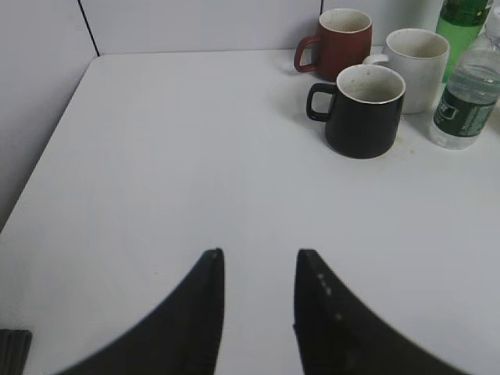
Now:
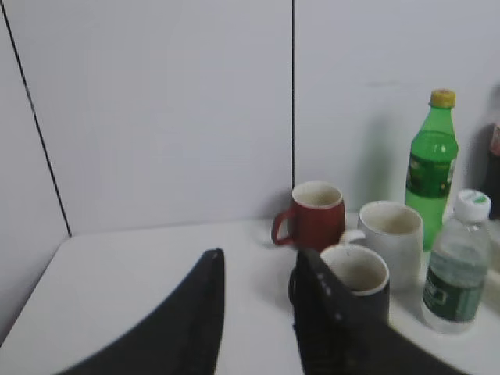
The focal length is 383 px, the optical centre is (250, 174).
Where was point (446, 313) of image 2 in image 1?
[452, 129]
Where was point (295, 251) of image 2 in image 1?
[316, 79]
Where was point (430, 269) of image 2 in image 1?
[447, 88]
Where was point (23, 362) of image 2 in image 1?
[72, 153]
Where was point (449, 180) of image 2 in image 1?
[488, 6]
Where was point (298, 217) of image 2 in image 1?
[323, 42]
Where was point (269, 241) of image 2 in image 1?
[292, 67]
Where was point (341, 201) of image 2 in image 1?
[370, 27]
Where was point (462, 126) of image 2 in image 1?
out of view
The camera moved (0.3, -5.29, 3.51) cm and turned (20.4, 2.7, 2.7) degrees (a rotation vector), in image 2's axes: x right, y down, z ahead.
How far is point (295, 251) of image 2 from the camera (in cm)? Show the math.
Match in image 1: (316, 79)
Lens distortion: small
With the camera's turn undone = (316, 79) rotated by (-20.4, -2.7, -2.7) degrees = (295, 215)
Disparity in y = 215 - 251 = -36 px
Pixels from centre = 215 - 174 = 41 px
Depth = (focal length × move down - pixels from centre × move ahead) / disparity = (383 × (-5.29) - 41 × 3.51) / (-36) = (-2026.07 - 143.91) / (-36) = -2169.98 / (-36) = 60.3 cm
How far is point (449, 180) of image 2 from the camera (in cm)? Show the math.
Match in image 1: (488, 6)
Lens distortion: small
With the camera's turn undone = (488, 6) rotated by (-20.4, -2.7, -2.7) degrees = (441, 145)
Disparity in y = 145 - 180 = -35 px
Pixels from centre = 145 - 174 = -29 px
Depth = (focal length × move down - pixels from centre × move ahead) / disparity = (383 × (-5.29) - (-29) × 3.51) / (-35) = (-2026.07 - (-101.79)) / (-35) = -1924.28 / (-35) = 55.0 cm
